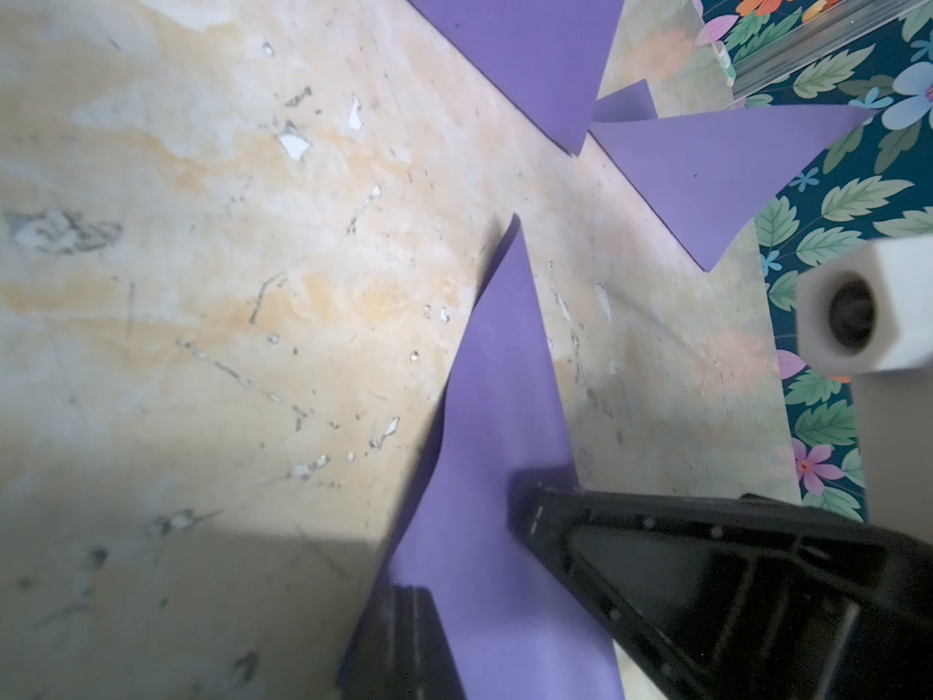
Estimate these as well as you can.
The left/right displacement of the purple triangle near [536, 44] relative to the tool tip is 49 mm to the right.
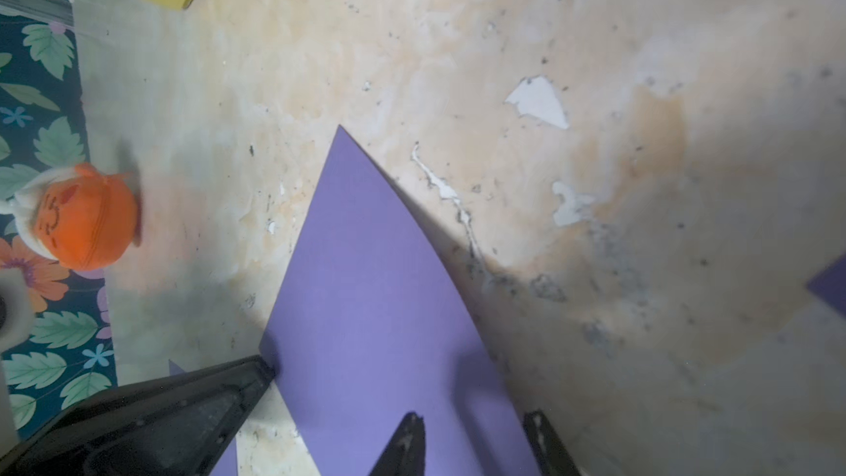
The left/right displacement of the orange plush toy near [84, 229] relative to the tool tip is 347 mm to the left.
